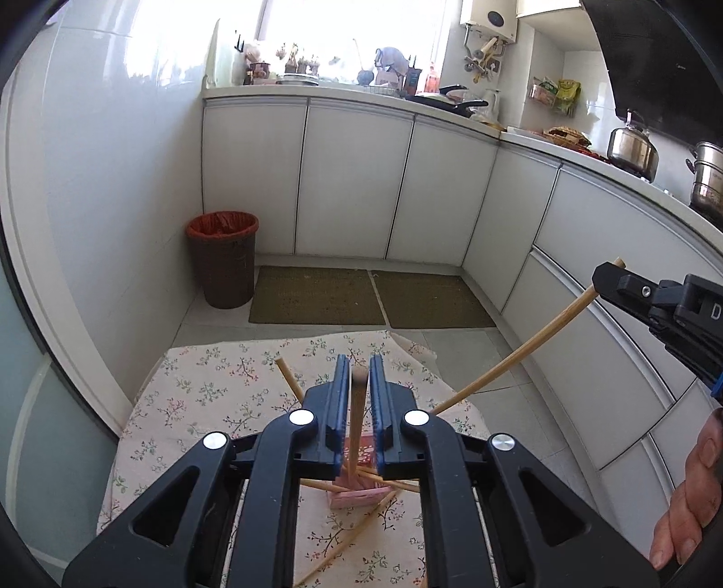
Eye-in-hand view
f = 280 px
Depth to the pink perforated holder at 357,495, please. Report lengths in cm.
About 23.2 cm.
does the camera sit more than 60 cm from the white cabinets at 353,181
Yes.
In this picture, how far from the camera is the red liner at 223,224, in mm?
About 947 mm.
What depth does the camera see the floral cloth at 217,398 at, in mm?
About 390 mm.
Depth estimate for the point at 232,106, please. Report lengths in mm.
About 756 mm.
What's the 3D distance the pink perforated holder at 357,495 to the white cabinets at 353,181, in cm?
About 102.1 cm.
